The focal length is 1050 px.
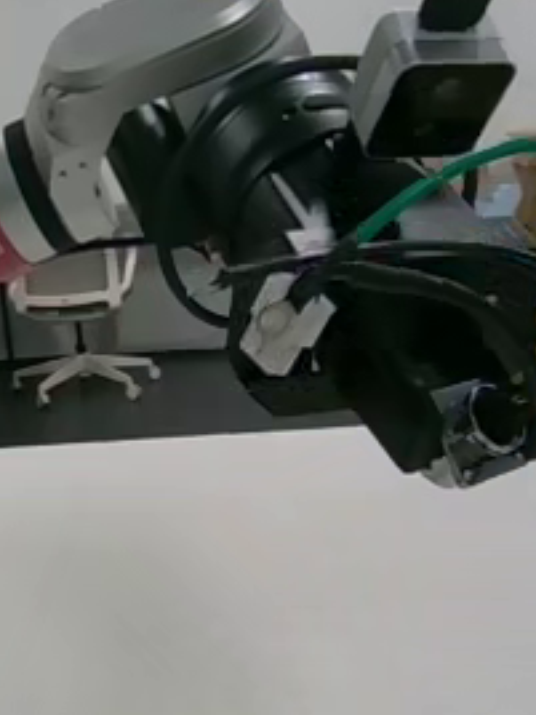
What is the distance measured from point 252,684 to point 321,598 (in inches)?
5.60

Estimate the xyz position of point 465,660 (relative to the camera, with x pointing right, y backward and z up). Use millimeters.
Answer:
(133, -690, -203)

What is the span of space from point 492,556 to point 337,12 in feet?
16.25

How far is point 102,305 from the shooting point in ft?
16.14

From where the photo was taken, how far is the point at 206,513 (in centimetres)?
100.7

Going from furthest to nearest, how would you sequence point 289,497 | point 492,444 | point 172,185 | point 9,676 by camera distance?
point 289,497 → point 9,676 → point 172,185 → point 492,444

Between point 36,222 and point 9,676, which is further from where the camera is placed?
point 9,676

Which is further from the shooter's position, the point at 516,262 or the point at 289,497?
the point at 289,497

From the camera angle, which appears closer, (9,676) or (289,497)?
(9,676)

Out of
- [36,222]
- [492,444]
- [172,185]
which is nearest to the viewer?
[492,444]

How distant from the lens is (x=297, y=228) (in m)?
0.38

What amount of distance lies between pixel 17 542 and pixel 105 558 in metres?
0.10

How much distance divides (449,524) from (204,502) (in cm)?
24.3

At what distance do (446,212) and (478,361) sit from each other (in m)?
0.06

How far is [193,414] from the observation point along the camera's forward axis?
433.7 cm

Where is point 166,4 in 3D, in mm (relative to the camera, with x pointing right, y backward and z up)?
(-44, -474, 149)

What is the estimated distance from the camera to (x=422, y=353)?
13.89 inches

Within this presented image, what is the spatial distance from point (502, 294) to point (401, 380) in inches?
1.98

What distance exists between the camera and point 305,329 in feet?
1.15

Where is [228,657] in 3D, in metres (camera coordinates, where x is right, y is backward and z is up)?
(-0.027, -0.701, -0.206)

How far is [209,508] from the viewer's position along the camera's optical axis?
1016 millimetres

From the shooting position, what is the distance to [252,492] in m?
1.06

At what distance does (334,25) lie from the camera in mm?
5490
